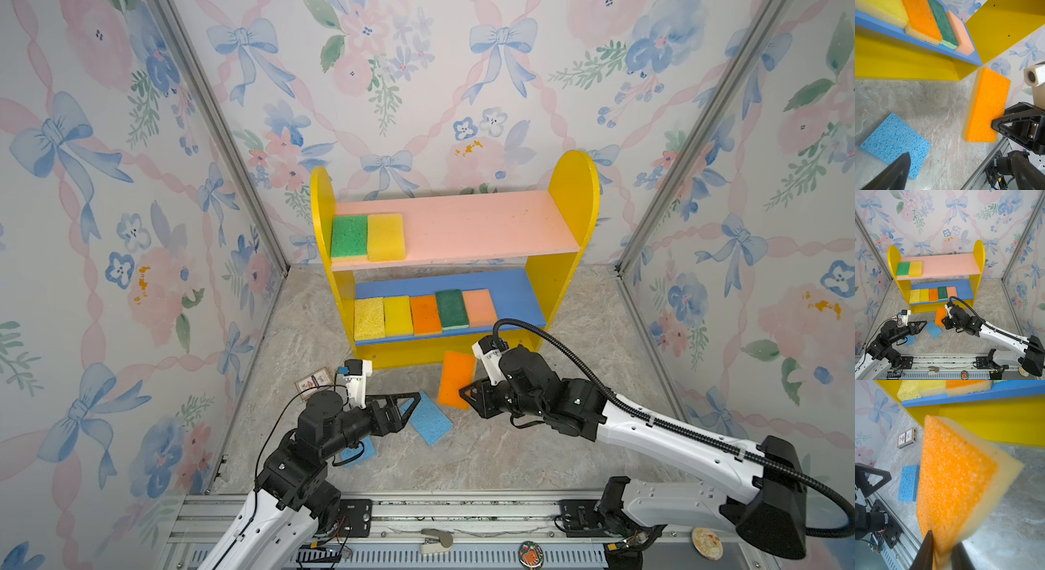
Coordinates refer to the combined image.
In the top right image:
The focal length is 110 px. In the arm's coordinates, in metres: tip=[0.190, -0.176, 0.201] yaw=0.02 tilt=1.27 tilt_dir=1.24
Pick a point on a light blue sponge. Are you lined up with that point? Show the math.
Light blue sponge: pixel (895, 141)
Where the gripper would land if lowered straight down: (881, 172)
Offset right in the image ≈ 0.002 m
Offset up in the image ≈ 0.051 m
Image right, in the arm's axes = (cos(yaw), sin(yaw)) = (cos(0.02), sin(0.02)) = (1.000, 0.020)
Image up, in the arm's axes = (-sin(yaw), cos(yaw)) = (-0.020, 1.000)
Move = offset right × image right + offset up × image up = 0.002 × (1.000, 0.020) + 0.051 × (-0.020, 1.000) = (0.001, 0.051) m
Goal = tip + move = (0.190, -0.176) + (0.001, 0.051) = (0.191, -0.125) m
Length of the move = √(0.001² + 0.051²) = 0.051 m
Lined up (within 0.02 m)? 0.051 ≥ 0.02, so no
